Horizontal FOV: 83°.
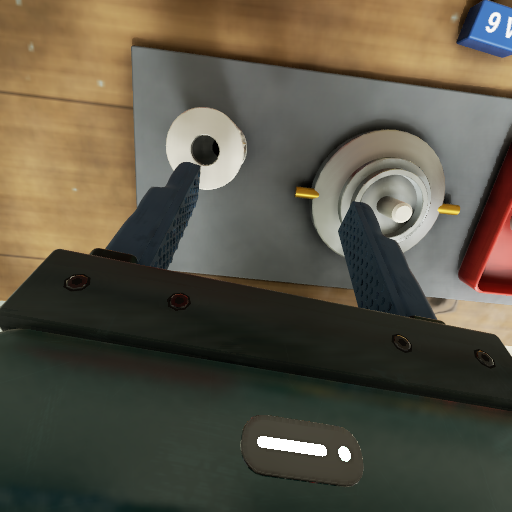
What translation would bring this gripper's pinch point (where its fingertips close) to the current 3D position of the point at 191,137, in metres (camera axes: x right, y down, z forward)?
(-0.047, -0.040, 0.018)

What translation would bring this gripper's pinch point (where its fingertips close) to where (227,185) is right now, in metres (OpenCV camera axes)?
(-0.037, -0.038, 0.126)

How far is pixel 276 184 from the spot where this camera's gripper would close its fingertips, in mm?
133

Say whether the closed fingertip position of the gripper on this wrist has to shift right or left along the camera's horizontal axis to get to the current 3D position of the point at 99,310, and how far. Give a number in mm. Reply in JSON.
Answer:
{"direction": "left", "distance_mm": 39}

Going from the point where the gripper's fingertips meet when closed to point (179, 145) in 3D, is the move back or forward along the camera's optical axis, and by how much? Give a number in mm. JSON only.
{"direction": "forward", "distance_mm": 19}

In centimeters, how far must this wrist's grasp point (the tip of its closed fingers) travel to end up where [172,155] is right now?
7.0

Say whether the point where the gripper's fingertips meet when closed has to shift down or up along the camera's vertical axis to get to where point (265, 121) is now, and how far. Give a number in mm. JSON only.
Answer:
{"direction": "up", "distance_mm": 90}

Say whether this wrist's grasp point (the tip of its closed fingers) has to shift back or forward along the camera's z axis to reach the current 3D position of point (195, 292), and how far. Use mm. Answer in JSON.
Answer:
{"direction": "back", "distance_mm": 86}

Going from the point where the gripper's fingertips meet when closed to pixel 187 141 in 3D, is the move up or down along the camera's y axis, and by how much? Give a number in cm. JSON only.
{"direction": "up", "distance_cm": 3.8}

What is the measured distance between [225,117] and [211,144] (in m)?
0.093

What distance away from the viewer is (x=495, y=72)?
9.98 inches

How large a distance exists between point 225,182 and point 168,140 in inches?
1.59

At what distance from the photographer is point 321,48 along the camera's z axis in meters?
0.246

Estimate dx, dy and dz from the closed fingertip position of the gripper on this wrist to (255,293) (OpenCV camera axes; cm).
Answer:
(-0.9, 3.8, -8.3)

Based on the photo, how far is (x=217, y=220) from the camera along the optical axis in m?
0.288

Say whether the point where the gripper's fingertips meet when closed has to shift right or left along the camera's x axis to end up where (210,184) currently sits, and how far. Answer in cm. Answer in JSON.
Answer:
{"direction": "left", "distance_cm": 3.7}

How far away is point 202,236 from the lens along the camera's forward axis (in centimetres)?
29.4

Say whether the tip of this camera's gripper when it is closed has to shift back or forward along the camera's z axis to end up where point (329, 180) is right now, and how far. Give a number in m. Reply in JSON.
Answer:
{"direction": "forward", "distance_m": 0.108}

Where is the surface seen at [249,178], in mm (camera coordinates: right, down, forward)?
(-6, -74, 274)
